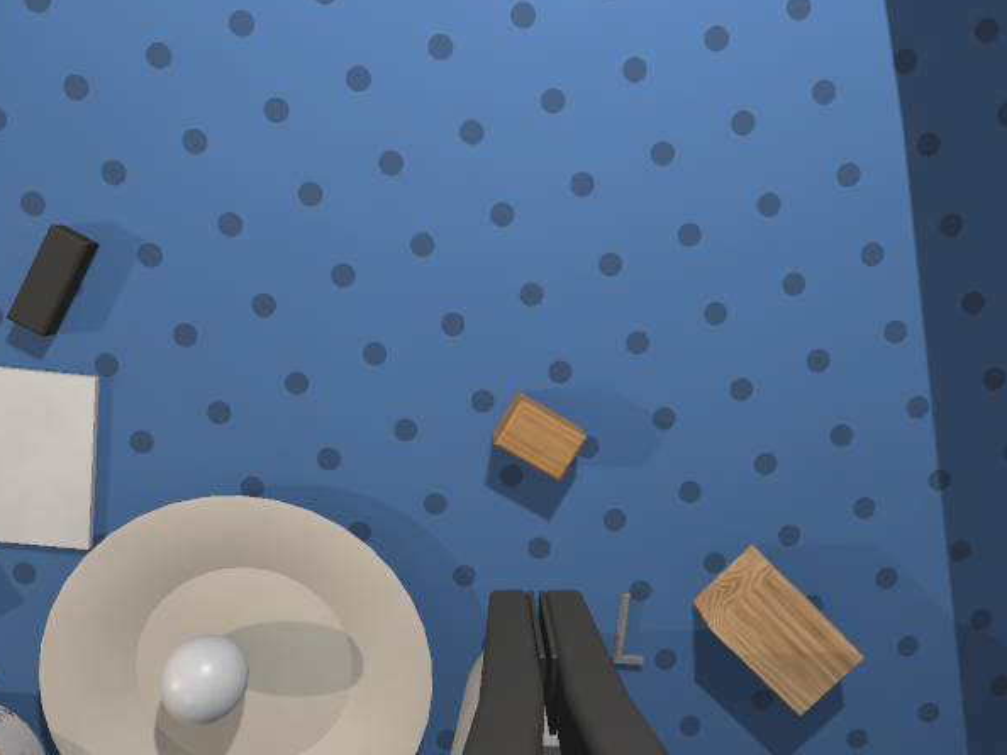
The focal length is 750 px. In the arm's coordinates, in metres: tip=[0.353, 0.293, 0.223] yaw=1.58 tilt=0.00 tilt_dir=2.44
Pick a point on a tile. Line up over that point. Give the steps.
Tile: at (22, 455)
Where the gripper would land: (489, 365)
Offset right in the image ≈ -0.224 m
Offset up in the image ≈ -0.046 m
Image right, in the arm's axes = (cos(yaw), sin(yaw)) = (cos(1.58), sin(1.58)) = (-0.009, 1.000)
Image up, in the arm's axes = (-sin(yaw), cos(yaw)) = (-1.000, -0.009)
Move = offset right × image right + offset up × image up = -0.224 × (-0.009, 1.000) + (-0.046) × (-1.000, -0.009) = (0.048, -0.224) m
Target = tip + move = (0.353, 0.293) + (0.048, -0.224) = (0.401, 0.069) m
Length of the move = √(0.048² + (-0.224)²) = 0.229 m
Already lined up (within 0.02 m)? 0.229 ≥ 0.02, so no
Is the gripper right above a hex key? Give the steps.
Hex key: at (623, 631)
Where the gripper would land: (489, 365)
Offset right in the image ≈ 0.071 m
Offset up in the image ≈ -0.137 m
Image right, in the arm's axes = (cos(yaw), sin(yaw)) = (cos(1.58), sin(1.58)) = (-0.009, 1.000)
Image up, in the arm's axes = (-sin(yaw), cos(yaw)) = (-1.000, -0.009)
Move = offset right × image right + offset up × image up = 0.071 × (-0.009, 1.000) + (-0.137) × (-1.000, -0.009) = (0.136, 0.072) m
Target = tip + move = (0.353, 0.293) + (0.136, 0.072) = (0.489, 0.365) m
Length of the move = √(0.136² + 0.072²) = 0.154 m
Lined up (within 0.02 m)? 0.154 ≥ 0.02, so no
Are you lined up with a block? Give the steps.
Block: at (538, 436)
Where the gripper would land: (489, 365)
Offset right in the image ≈ 0.023 m
Offset up in the image ≈ -0.030 m
Image right, in the arm's axes = (cos(yaw), sin(yaw)) = (cos(1.58), sin(1.58)) = (-0.009, 1.000)
Image up, in the arm's axes = (-sin(yaw), cos(yaw)) = (-1.000, -0.009)
Move = offset right × image right + offset up × image up = 0.023 × (-0.009, 1.000) + (-0.030) × (-1.000, -0.009) = (0.030, 0.023) m
Target = tip + move = (0.353, 0.293) + (0.030, 0.023) = (0.383, 0.316) m
Length of the move = √(0.030² + 0.023²) = 0.038 m
Lined up (within 0.02 m)? 0.038 ≥ 0.02, so no
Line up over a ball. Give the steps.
Ball: at (204, 679)
Where the gripper would land: (489, 365)
Offset right in the image ≈ -0.129 m
Offset up in the image ≈ -0.140 m
Image right, in the arm's axes = (cos(yaw), sin(yaw)) = (cos(1.58), sin(1.58)) = (-0.009, 1.000)
Image up, in the arm's axes = (-sin(yaw), cos(yaw)) = (-1.000, -0.009)
Move = offset right × image right + offset up × image up = -0.129 × (-0.009, 1.000) + (-0.140) × (-1.000, -0.009) = (0.141, -0.128) m
Target = tip + move = (0.353, 0.293) + (0.141, -0.128) = (0.494, 0.165) m
Length of the move = √(0.141² + (-0.128)²) = 0.190 m
Already lined up (within 0.02 m)? 0.190 ≥ 0.02, so no
